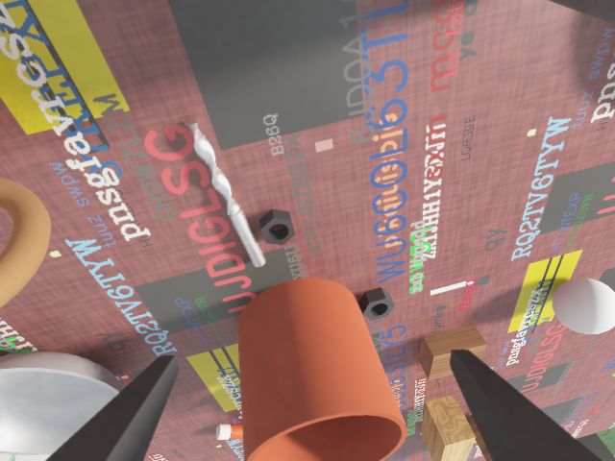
Query: how much further does the gripper need to advance to be level with the bowl at (49,399)
Result: 0.098m forward.
Query: how far in front of the tool tip is the nut at (374,299), along the approach
Result: 0.116m in the pointing direction.
Query: which way to nudge the arm for the ball at (584,305), left or right
Result: That's right.
Query: Tell me if the tool tip is pointed at the nut at (374,299) with no more than 0.03m of miss. Write 1 for yes and 0 for no.
Result: 0
Query: Quick sanity check: is the nut at (280,233) closer than 0.039m to the end effector tips? Write 1 for yes and 0 for no.
Result: 0
Query: How much lateral travel brings the tool tip in line with the drill bit at (225,191)?
Result: 0.040m left, roughly.
Query: what's the side-to-side gap from the fingers to the block at (446,430)
Result: Approximately 0.128m right.
Query: Estimate how far the mug at (313,378) sits to the left or right of the gripper tips.
Result: Something like 0.001m right.
